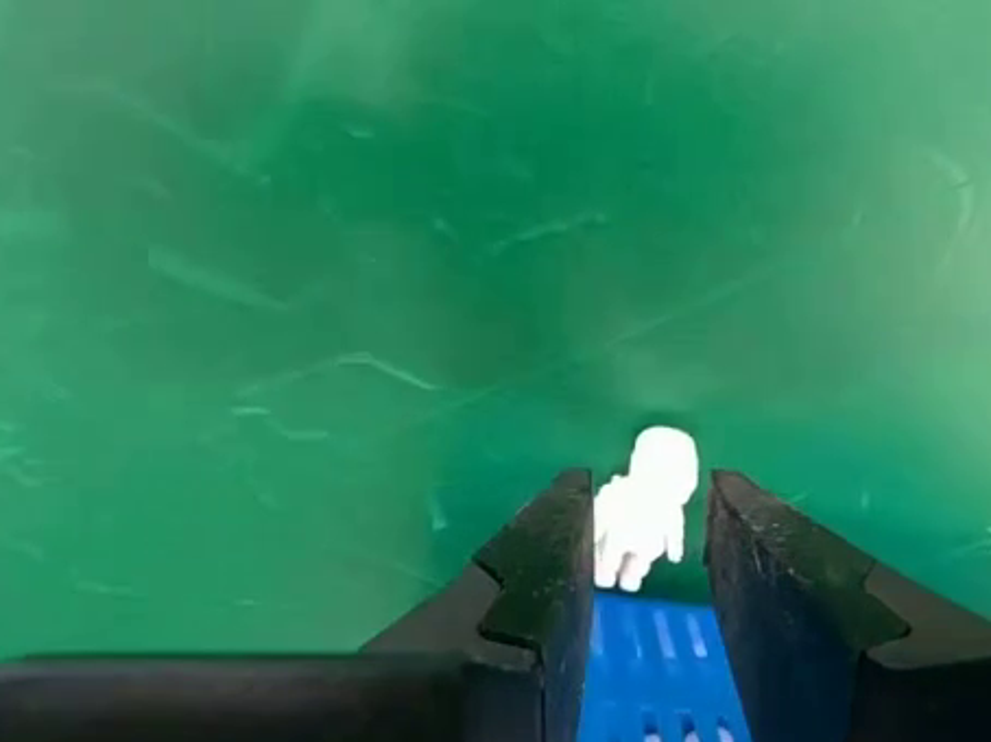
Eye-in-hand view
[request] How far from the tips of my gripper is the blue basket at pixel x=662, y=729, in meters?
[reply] 0.039m.
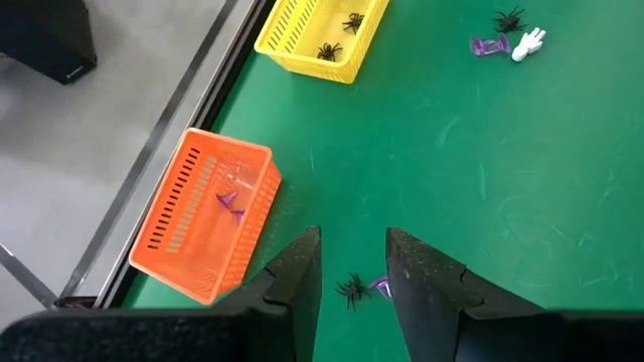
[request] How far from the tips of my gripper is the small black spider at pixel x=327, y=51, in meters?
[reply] 0.326m.
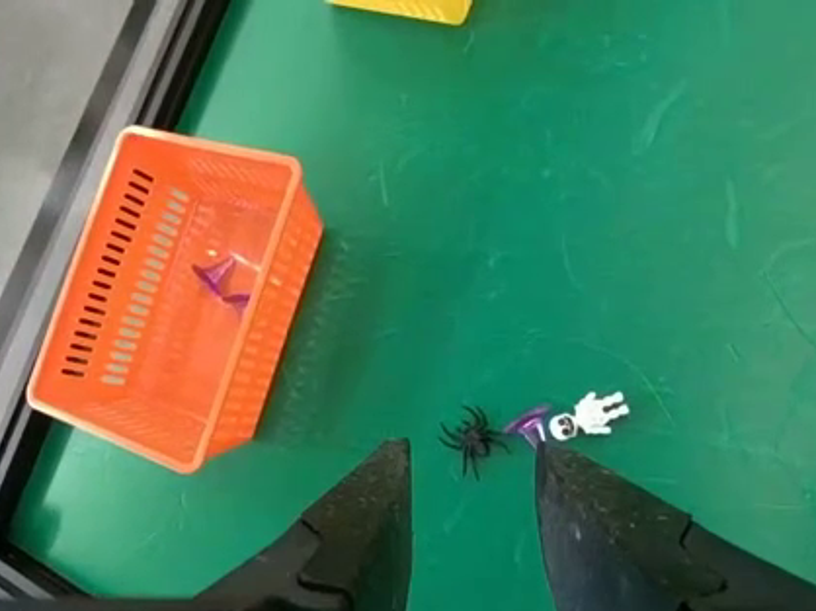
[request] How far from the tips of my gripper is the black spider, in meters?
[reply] 0.194m.
